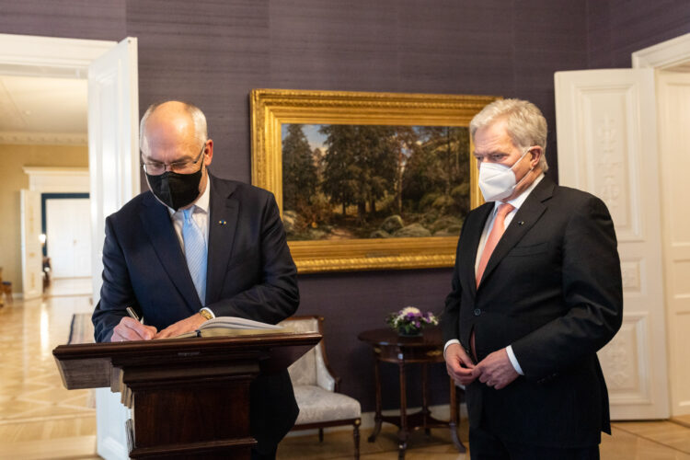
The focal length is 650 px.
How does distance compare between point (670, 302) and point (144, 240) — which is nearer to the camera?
point (144, 240)

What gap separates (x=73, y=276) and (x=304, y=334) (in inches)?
850

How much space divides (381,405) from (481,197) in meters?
1.83

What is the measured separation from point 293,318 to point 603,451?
2.29m

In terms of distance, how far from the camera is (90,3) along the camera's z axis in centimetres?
457

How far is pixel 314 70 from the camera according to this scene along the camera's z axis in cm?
500

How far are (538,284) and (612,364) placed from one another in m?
3.41

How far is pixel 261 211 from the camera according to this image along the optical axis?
2.10 m

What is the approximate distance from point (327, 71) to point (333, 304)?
1792 millimetres

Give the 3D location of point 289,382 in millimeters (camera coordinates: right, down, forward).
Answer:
(-175, 479, 2055)

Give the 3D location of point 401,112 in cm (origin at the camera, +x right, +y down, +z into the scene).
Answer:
(44, -92, 513)

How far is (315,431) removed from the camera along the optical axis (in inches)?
194

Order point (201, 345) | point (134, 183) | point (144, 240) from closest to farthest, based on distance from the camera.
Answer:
point (201, 345) < point (144, 240) < point (134, 183)

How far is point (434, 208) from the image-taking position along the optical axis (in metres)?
5.26

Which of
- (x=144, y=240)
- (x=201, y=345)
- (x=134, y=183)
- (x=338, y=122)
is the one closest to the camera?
(x=201, y=345)

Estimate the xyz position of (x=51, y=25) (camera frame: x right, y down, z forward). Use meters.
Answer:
(-2.02, -1.41, 4.49)

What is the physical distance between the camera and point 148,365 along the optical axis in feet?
4.68

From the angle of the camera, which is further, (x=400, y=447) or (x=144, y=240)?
(x=400, y=447)

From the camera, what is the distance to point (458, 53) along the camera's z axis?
5.32 m

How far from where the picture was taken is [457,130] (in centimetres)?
529

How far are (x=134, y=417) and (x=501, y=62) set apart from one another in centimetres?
474

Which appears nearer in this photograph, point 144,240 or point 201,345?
point 201,345

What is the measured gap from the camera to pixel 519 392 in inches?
81.8
